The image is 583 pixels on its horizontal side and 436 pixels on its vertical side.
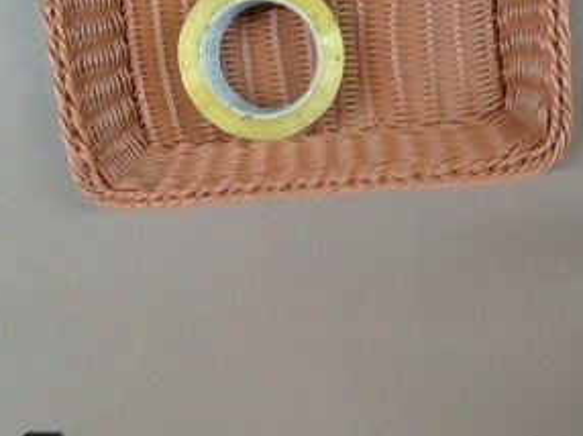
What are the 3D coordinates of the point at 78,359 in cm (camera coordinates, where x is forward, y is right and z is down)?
(65.4, -17.0, 11.3)

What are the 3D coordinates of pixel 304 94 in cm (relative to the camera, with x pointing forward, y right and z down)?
(54.3, 1.0, -8.5)

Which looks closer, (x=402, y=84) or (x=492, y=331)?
(x=402, y=84)

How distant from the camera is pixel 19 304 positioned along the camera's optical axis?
2.132ft

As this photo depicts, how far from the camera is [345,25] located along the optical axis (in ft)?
1.86

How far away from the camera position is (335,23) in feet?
1.74

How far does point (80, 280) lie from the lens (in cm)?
64.0

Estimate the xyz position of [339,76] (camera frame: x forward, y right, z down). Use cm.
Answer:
(53.6, 3.3, -9.7)

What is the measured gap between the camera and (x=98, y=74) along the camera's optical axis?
0.57 m

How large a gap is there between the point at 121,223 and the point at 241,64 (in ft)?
0.51

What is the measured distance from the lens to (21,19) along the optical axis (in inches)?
23.64

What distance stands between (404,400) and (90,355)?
25.4cm

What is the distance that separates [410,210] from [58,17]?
0.28 meters

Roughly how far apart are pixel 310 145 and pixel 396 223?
0.09m

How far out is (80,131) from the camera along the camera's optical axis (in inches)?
21.66

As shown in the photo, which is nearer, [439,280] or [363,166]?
[363,166]

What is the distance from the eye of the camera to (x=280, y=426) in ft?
2.12

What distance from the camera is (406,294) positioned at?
612 millimetres

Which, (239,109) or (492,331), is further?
(492,331)

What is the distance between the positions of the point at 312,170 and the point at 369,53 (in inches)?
3.83

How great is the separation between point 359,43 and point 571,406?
32.8 centimetres
